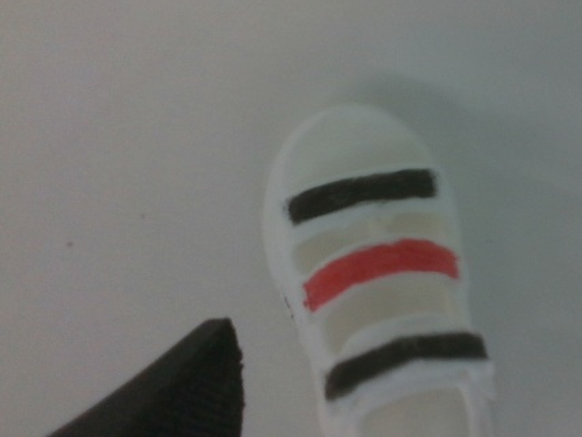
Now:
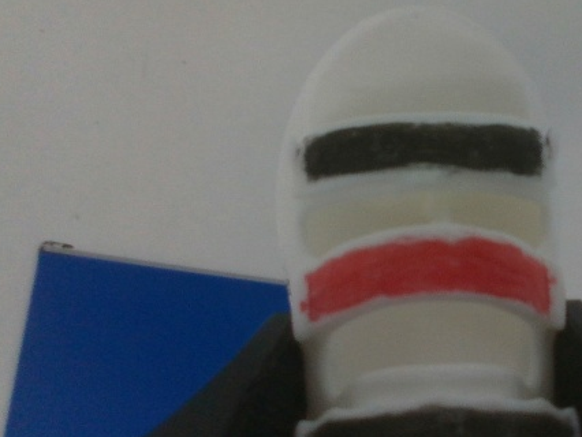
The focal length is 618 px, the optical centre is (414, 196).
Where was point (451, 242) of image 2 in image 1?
moved
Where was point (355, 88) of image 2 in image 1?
moved
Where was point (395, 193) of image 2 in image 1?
moved
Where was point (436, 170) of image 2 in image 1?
moved
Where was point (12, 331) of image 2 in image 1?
out of view
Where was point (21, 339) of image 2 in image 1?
out of view
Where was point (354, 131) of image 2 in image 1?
moved
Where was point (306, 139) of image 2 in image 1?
moved
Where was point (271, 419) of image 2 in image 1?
on the gripper
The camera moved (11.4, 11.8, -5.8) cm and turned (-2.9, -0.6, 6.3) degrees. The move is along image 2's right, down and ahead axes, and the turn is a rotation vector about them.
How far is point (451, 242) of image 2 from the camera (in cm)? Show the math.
Same point in image 1: it moved, so can't triangulate
Estimated depth ≈ 10.0 cm
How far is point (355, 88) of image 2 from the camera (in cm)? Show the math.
Same point in image 1: it moved, so can't triangulate
Estimated depth ≈ 11.5 cm
